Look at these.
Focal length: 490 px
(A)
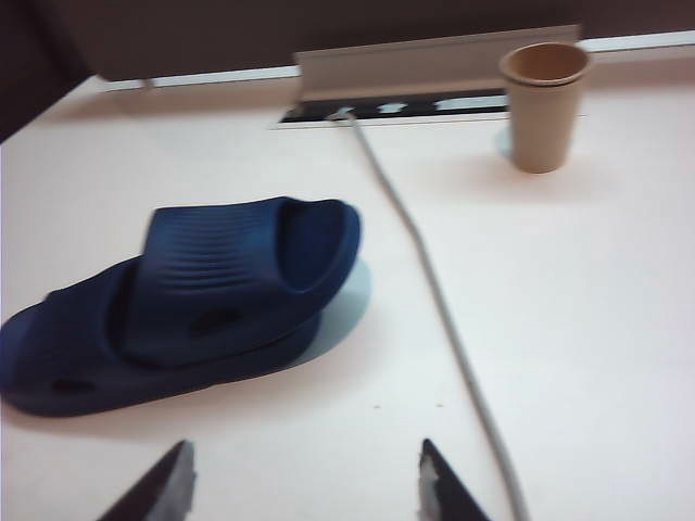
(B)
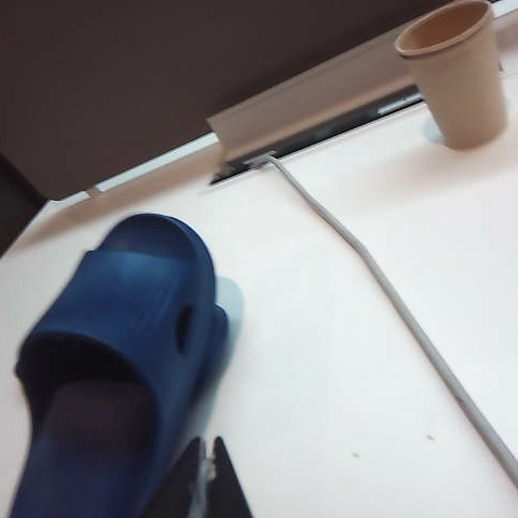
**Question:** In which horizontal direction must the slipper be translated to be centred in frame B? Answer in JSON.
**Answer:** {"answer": "right"}

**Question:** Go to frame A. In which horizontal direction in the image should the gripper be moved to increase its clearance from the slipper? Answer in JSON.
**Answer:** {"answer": "right"}

